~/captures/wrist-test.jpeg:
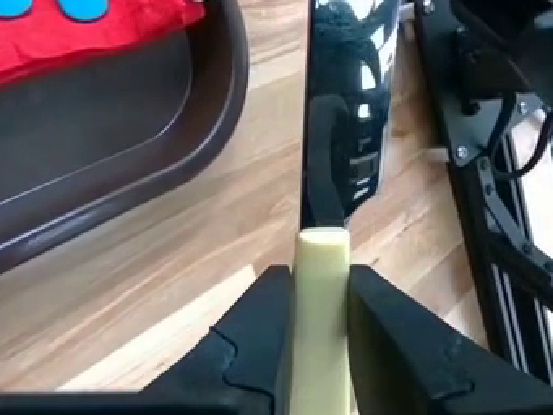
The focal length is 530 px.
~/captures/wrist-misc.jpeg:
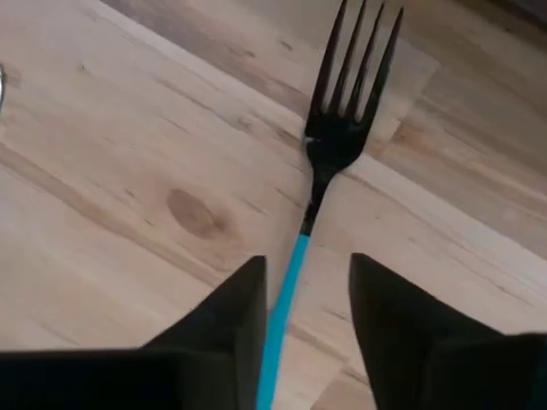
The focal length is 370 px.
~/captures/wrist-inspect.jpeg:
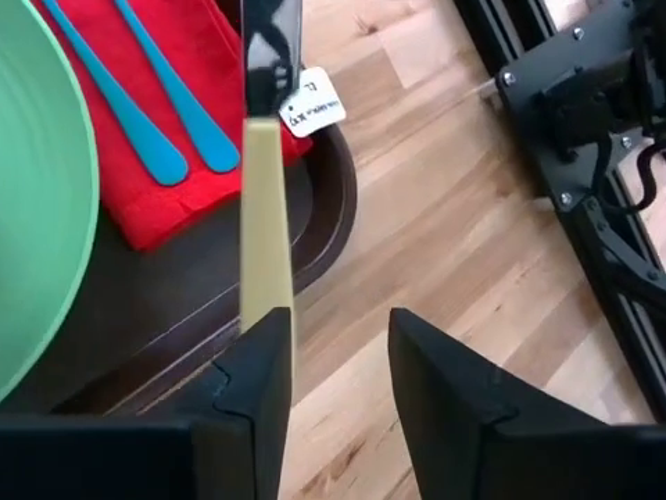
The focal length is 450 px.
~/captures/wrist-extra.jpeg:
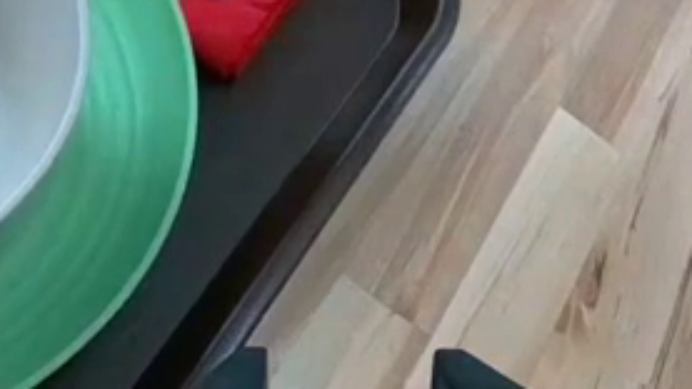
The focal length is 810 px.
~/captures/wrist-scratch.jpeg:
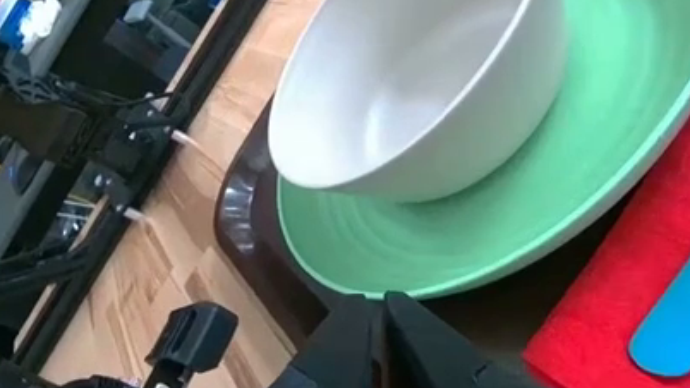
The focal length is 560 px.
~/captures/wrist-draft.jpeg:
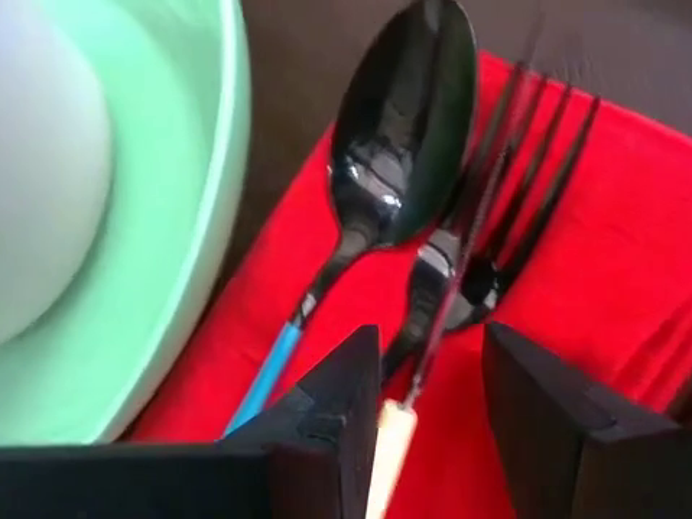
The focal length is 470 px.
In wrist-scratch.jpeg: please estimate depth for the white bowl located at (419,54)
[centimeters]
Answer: 34.1
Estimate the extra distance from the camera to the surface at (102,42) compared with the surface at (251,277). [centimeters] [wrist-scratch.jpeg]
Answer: 57.9
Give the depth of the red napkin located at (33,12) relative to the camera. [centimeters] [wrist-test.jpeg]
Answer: 20.6
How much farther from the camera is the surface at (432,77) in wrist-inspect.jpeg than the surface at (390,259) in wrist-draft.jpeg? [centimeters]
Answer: 22.5
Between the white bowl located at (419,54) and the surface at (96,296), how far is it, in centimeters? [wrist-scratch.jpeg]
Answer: 49.6
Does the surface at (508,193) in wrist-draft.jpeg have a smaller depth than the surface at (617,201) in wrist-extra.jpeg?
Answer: yes
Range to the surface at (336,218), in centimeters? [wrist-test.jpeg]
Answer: 10.6
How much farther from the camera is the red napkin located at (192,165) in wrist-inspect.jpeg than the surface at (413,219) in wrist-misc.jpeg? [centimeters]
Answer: 8.7
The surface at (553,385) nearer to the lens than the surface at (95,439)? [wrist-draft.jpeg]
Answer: yes
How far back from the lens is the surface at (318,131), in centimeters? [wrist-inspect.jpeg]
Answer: 27.9
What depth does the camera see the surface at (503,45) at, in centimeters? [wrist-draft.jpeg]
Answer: 13.5
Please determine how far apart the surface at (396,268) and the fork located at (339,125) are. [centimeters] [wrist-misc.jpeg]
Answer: 6.8
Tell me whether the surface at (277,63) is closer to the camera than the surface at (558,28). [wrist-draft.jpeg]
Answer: no
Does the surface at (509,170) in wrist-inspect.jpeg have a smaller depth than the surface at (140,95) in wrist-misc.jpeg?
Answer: no
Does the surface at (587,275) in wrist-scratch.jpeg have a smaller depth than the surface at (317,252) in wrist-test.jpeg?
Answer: no
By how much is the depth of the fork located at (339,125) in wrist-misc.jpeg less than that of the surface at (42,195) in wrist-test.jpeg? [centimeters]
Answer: 6.6
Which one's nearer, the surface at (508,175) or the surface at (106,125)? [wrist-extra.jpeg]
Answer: surface at (106,125)
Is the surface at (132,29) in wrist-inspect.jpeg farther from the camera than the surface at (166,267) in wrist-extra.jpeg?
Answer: no
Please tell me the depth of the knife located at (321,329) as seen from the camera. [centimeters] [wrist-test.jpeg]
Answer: 9.8
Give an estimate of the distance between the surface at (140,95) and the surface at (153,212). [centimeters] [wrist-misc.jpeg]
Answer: 5.6
